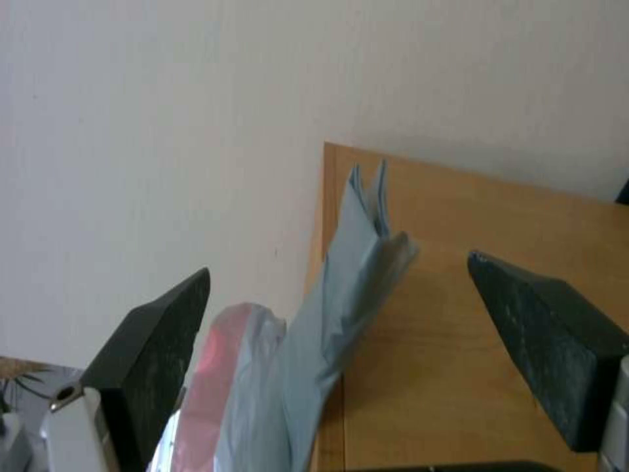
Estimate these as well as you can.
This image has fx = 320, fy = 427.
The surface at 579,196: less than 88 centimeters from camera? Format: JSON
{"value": true}

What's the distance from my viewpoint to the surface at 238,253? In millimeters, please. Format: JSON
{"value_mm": 459}

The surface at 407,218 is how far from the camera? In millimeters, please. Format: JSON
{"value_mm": 292}

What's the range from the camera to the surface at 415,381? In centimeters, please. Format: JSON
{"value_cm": 17.6}

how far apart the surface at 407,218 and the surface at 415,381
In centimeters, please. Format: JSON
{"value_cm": 14.0}

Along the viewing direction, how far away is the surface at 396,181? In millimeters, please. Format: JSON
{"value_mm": 338}

